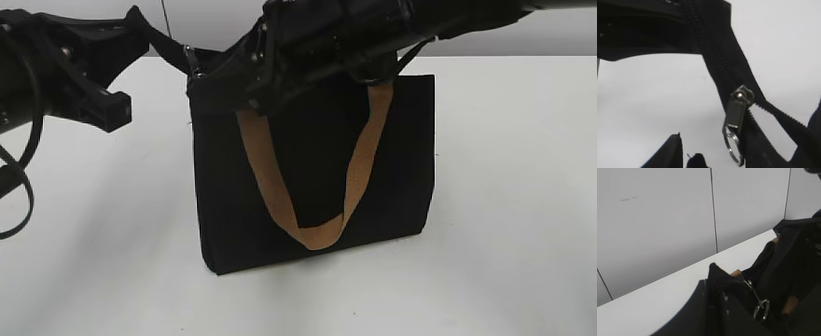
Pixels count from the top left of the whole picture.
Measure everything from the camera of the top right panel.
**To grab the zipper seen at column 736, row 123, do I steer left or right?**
The zipper seen at column 736, row 123 is positioned to the gripper's right.

